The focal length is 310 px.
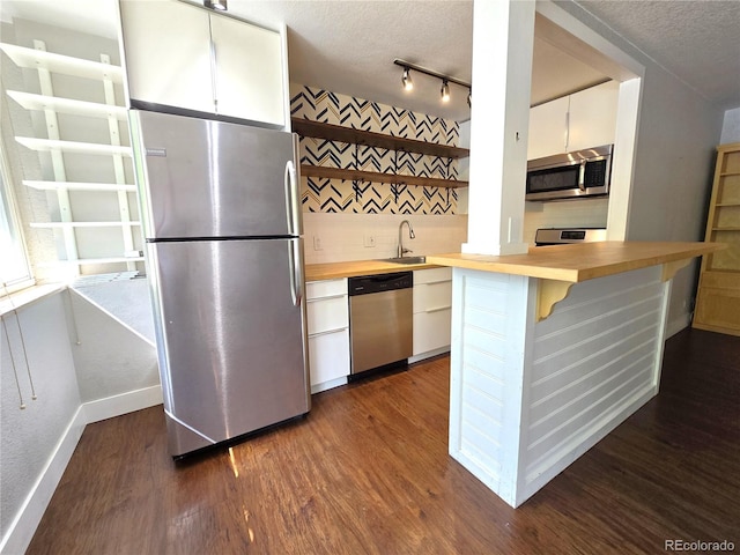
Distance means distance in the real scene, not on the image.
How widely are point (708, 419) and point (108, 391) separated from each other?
3.65 meters

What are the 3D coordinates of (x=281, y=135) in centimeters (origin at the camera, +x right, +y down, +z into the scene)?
(-47, -75, 162)

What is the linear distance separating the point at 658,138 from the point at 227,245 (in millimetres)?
3294

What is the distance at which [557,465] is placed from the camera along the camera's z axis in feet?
4.72

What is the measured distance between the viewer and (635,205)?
7.80ft

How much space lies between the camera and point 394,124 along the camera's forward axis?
2.96 meters

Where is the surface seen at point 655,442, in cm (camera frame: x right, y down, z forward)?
(152, 88, 164)

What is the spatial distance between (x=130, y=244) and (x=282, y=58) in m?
1.49

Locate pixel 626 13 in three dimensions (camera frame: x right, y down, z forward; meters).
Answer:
(1.40, -1.45, 1.69)

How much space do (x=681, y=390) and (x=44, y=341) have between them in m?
3.84

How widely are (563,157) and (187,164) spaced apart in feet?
8.81

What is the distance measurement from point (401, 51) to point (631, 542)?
268cm

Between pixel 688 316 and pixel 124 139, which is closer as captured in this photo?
pixel 124 139

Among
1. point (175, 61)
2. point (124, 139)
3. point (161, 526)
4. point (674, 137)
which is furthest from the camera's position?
point (674, 137)

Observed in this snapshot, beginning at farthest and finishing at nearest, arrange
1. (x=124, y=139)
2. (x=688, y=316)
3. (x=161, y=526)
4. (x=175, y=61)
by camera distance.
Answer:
(x=688, y=316) → (x=124, y=139) → (x=175, y=61) → (x=161, y=526)

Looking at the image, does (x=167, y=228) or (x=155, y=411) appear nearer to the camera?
(x=167, y=228)

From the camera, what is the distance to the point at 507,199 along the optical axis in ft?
4.42

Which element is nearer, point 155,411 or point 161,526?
point 161,526

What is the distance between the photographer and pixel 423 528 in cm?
120

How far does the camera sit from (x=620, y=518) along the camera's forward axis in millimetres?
1222

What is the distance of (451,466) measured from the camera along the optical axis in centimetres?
151

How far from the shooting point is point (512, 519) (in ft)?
4.03

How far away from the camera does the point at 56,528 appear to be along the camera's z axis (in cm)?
123
